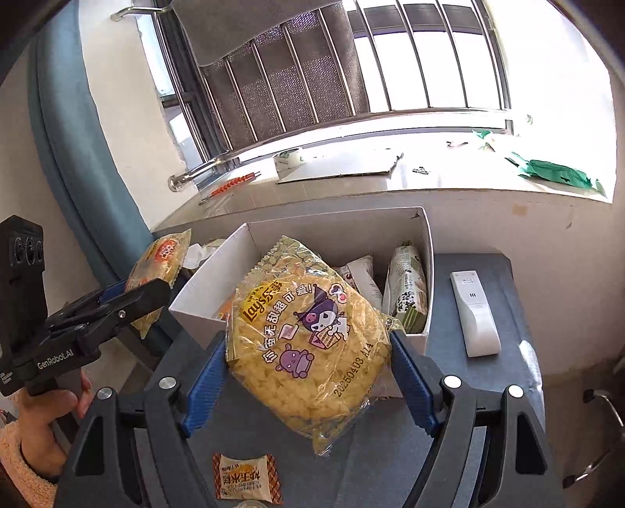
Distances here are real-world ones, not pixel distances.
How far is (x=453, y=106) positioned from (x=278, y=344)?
2.660 feet

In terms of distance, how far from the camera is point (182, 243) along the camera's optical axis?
0.159m

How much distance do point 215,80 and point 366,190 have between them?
809 millimetres

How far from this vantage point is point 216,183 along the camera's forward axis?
88.0 cm

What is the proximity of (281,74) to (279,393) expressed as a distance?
88.8 centimetres

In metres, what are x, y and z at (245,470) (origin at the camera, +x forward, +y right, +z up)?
(0.178, -0.065, -0.207)

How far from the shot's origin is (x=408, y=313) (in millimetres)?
182

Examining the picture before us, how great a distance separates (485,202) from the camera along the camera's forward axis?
0.296 m

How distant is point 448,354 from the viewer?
0.784 ft

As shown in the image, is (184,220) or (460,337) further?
(184,220)

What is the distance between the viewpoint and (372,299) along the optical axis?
0.276 m

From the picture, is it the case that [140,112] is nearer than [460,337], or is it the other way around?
[460,337]

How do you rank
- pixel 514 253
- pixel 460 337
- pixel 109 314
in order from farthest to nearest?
pixel 514 253 > pixel 460 337 > pixel 109 314

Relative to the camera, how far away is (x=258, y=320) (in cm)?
10.8

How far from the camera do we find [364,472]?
0.167 m

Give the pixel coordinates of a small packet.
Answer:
(246, 481)

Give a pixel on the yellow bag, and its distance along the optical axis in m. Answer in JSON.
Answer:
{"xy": [309, 344], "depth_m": 0.100}

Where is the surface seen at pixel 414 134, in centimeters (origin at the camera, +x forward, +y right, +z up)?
(68.9, 37.3, 47.6)

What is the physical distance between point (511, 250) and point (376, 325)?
403 millimetres
